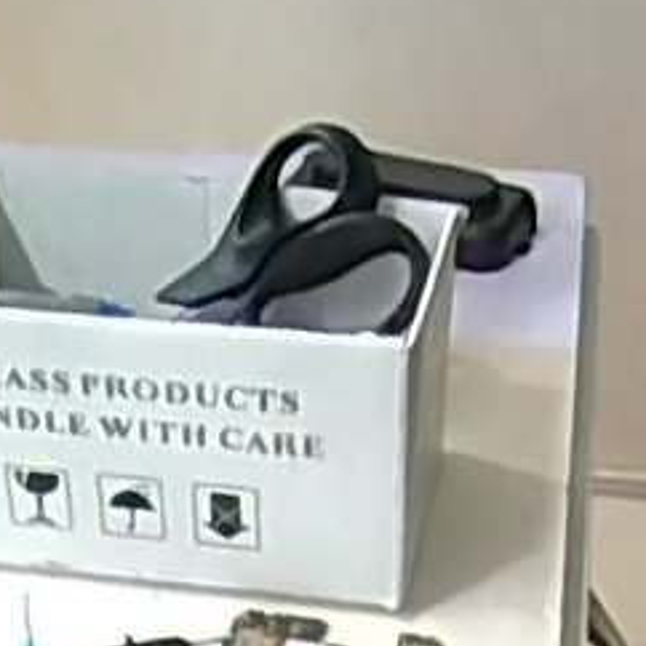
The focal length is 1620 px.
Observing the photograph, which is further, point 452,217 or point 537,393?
point 537,393

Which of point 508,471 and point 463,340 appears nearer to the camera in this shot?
point 508,471

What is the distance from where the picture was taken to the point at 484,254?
2.254ft

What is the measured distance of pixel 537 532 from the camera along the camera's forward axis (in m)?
0.55

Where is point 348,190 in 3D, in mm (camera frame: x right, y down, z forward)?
(8, -43, 542)

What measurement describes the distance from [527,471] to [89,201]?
0.18 m

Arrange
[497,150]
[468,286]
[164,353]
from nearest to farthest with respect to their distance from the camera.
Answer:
[164,353] < [468,286] < [497,150]

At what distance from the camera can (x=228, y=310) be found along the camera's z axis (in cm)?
54.4

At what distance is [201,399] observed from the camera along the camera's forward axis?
48.1 cm

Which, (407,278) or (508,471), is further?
(508,471)

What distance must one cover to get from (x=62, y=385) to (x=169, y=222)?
0.10m

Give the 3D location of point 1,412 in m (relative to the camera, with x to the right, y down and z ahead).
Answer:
(-0.100, 0.028, 0.500)

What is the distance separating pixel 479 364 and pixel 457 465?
0.158 feet

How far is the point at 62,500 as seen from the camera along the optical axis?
20.14 inches

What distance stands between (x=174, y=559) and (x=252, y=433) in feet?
0.19

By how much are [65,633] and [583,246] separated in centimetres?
29.3

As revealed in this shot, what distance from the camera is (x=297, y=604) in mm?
511

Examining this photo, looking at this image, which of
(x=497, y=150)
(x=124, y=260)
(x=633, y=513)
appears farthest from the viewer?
(x=497, y=150)

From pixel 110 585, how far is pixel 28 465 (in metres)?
0.05

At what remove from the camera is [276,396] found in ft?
1.56

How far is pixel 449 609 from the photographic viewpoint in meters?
0.51

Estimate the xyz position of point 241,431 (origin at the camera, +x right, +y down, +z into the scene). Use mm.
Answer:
(-24, 32, 484)

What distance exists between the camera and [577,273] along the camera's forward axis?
0.68 metres
